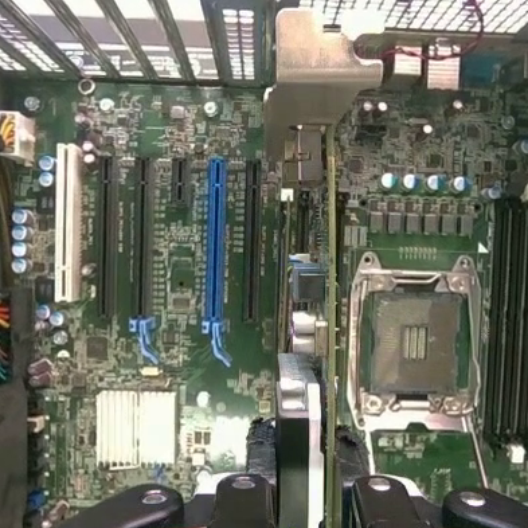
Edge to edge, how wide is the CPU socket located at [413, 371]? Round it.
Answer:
roughly 8 centimeters
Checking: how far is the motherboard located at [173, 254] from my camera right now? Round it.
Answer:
roughly 30 centimeters
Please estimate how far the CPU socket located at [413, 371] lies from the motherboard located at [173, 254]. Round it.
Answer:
roughly 15 centimeters
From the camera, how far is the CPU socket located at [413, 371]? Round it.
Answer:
roughly 31 centimeters
